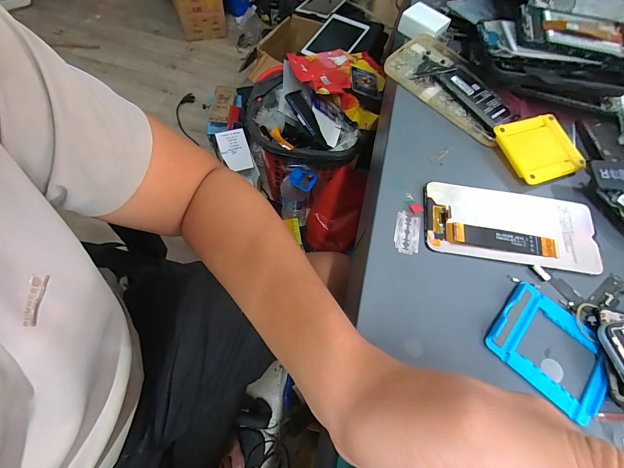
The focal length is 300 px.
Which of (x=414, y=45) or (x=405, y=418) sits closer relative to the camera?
(x=405, y=418)

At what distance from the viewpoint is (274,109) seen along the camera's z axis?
826 millimetres

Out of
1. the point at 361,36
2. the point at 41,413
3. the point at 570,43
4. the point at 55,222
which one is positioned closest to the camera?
the point at 55,222

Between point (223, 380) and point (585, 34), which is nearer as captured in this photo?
point (585, 34)

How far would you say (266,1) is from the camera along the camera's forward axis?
57.83 inches

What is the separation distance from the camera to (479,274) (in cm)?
25.3

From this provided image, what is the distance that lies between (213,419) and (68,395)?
0.961 feet

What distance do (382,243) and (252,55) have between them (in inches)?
47.09

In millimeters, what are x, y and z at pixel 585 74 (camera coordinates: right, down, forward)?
(294, -172, 319)

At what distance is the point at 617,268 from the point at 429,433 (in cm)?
28.4

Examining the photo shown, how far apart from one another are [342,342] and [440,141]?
0.802 ft

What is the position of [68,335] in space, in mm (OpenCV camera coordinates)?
(-176, 73, 214)

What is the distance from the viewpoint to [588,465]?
3.58 inches

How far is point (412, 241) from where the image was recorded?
0.863ft

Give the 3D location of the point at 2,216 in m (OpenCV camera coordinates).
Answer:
(-0.181, -0.010, 0.173)

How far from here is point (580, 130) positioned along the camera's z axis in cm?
34.4

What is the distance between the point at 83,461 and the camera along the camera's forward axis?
27.6cm

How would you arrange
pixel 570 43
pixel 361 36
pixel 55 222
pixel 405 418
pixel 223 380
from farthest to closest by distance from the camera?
pixel 361 36, pixel 223 380, pixel 570 43, pixel 55 222, pixel 405 418

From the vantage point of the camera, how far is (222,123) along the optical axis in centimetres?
108.2

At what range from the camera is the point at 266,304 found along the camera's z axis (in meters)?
0.212

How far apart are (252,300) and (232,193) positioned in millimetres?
104

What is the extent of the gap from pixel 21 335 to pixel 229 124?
1.010m
